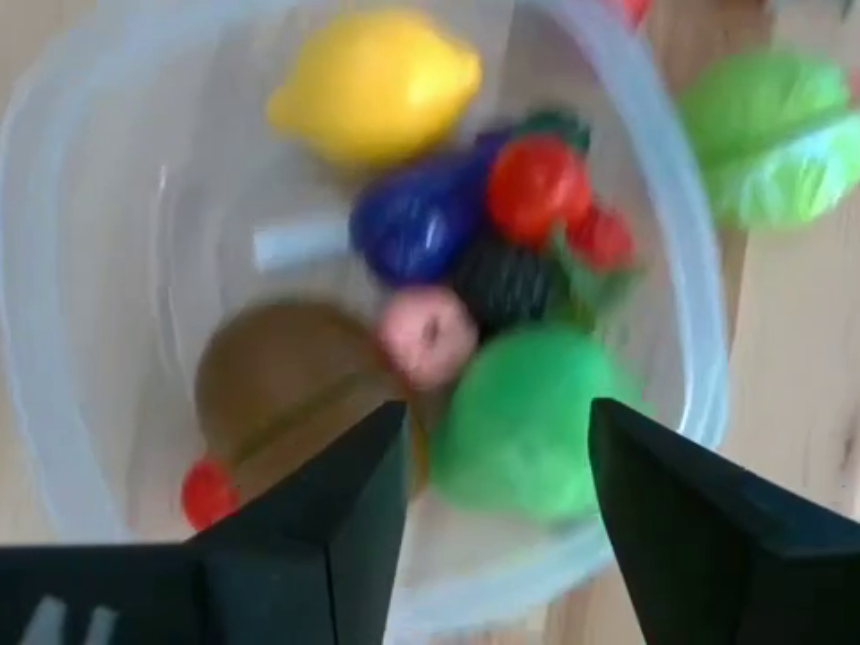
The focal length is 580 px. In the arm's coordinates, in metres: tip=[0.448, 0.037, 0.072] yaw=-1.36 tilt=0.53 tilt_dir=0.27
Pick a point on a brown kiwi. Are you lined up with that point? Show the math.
Brown kiwi: pixel (289, 387)
Spot straight below the gripper: (503, 422)
Gap right in the picture ≈ -0.050 m
Gap up in the picture ≈ 0.008 m
Picture right, in the arm's axes = (cos(yaw), sin(yaw)) = (cos(-1.36), sin(-1.36)) = (0.209, -0.978)
Picture up, in the arm's axes = (-sin(yaw), cos(yaw)) = (0.978, 0.209)
Move = gap right × picture right + gap up × picture up = -0.050 × (0.209, -0.978) + 0.008 × (0.978, 0.209) = (-0.003, 0.051) m
Goal = tip + move = (0.448, 0.037) + (-0.003, 0.051) = (0.445, 0.088) m
Distance to move = √((-0.003)² + 0.051²) = 0.051 m
Lined up (within 0.02 m)? 0.051 ≥ 0.02, so no
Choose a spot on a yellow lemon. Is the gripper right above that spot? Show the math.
Yellow lemon: pixel (375, 81)
Spot straight below the gripper: (503, 422)
Gap right in the picture ≈ -0.031 m
Gap up in the picture ≈ 0.088 m
Picture right, in the arm's axes = (cos(yaw), sin(yaw)) = (cos(-1.36), sin(-1.36)) = (0.209, -0.978)
Picture up, in the arm's axes = (-sin(yaw), cos(yaw)) = (0.978, 0.209)
Move = gap right × picture right + gap up × picture up = -0.031 × (0.209, -0.978) + 0.088 × (0.978, 0.209) = (0.080, 0.049) m
Goal = tip + move = (0.448, 0.037) + (0.080, 0.049) = (0.528, 0.086) m
Distance to move = √(0.080² + 0.049²) = 0.094 m
Lined up (within 0.02 m)? 0.094 ≥ 0.02, so no
